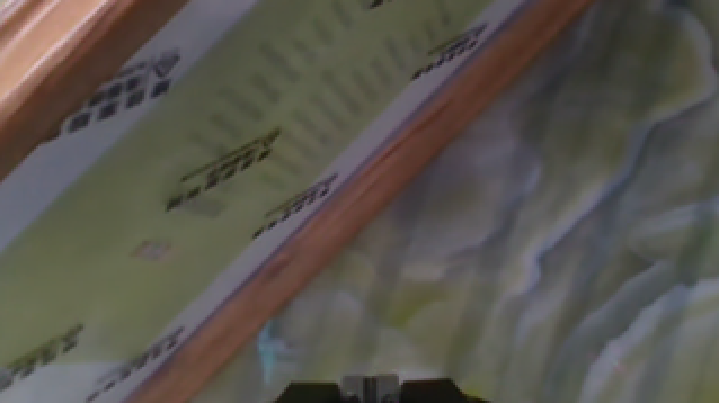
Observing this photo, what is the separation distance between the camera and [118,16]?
176mm

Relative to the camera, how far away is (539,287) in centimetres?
43.1

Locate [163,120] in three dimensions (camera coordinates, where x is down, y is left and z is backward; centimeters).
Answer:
(-1.9, 4.6, -23.9)

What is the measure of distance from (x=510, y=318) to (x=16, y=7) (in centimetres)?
29.6

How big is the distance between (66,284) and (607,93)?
24.7 cm

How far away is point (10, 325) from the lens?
0.266 m

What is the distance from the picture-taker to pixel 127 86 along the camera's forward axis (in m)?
0.213

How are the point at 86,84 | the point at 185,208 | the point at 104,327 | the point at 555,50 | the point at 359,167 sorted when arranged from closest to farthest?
the point at 86,84 < the point at 185,208 < the point at 104,327 < the point at 359,167 < the point at 555,50

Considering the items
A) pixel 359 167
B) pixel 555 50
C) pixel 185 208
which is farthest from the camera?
pixel 555 50

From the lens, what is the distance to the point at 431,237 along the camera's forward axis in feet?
1.408

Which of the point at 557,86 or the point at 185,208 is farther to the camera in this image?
the point at 557,86

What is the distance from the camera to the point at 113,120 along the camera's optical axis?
221 millimetres

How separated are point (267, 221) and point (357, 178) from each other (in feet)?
0.165

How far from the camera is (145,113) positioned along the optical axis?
0.752ft

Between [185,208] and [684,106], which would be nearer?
[185,208]

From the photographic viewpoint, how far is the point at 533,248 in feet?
1.410

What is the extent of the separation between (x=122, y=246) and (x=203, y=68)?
0.225ft

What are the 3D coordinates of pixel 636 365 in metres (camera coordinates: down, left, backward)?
(0.069, -0.117, -0.433)

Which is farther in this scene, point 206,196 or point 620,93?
point 620,93

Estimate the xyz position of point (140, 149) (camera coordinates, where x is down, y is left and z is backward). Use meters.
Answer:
(-0.012, 0.052, -0.242)

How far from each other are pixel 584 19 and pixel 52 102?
290 millimetres

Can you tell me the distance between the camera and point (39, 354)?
0.298 metres

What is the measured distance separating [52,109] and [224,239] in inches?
6.32
